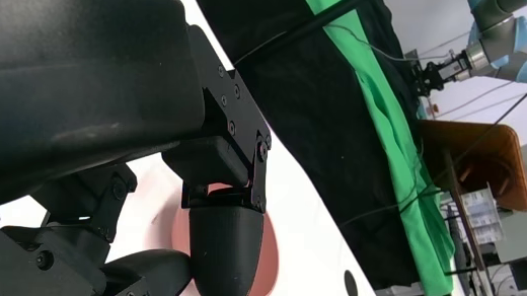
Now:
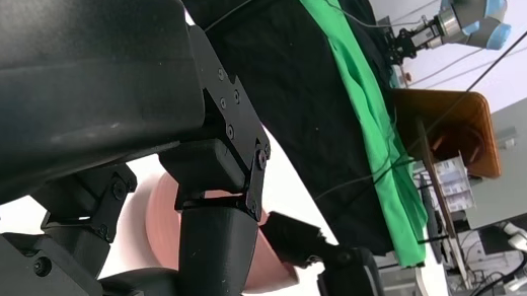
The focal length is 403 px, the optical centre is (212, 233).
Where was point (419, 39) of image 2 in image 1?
[446, 72]
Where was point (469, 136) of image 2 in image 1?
[498, 168]
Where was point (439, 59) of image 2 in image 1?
[466, 92]
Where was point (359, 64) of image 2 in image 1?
[385, 96]
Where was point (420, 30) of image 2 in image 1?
[447, 64]
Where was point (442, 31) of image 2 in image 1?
[470, 65]
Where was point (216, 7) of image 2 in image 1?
[247, 40]
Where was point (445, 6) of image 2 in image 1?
[473, 41]
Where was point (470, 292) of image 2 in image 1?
out of view
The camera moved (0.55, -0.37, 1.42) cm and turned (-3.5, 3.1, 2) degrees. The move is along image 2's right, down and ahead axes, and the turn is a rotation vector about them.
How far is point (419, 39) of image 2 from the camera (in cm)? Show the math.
In image 1: (446, 72)
Lens distortion: small
With the camera's turn undone = (446, 72) rotated by (3.5, -3.1, -2) degrees = (417, 40)
Parallax in x = 417 - 419 = -2 px, too small to triangulate
Estimated depth ≈ 116.3 cm
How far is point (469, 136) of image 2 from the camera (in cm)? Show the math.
In image 1: (498, 168)
Lens distortion: small
With the camera's turn undone = (498, 168) rotated by (3.5, -3.1, -2) degrees = (467, 136)
Parallax in x = 467 - 469 = -2 px, too small to triangulate
Estimated depth ≈ 101.8 cm
